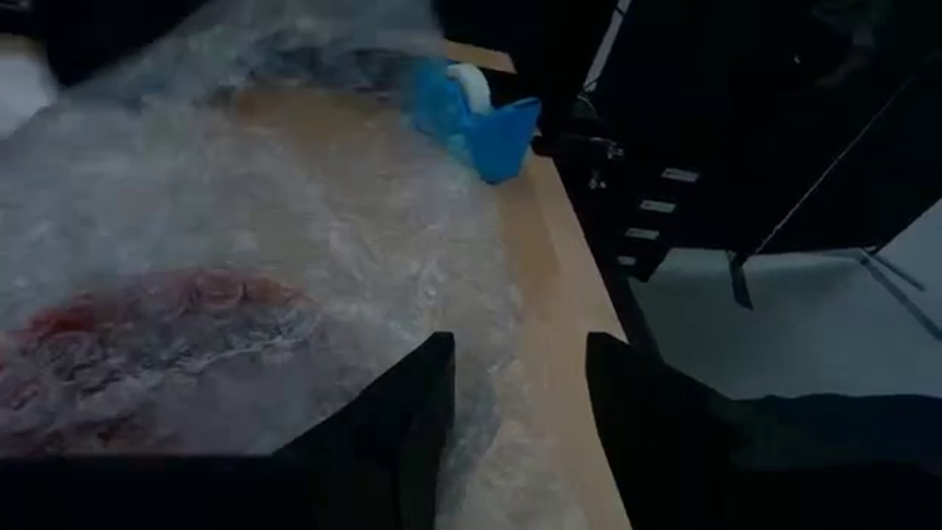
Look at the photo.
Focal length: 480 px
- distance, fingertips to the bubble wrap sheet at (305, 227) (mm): 224
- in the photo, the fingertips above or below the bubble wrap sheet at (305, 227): below
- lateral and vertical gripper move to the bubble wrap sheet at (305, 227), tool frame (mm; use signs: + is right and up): -116, -21
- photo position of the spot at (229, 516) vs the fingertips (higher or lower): lower
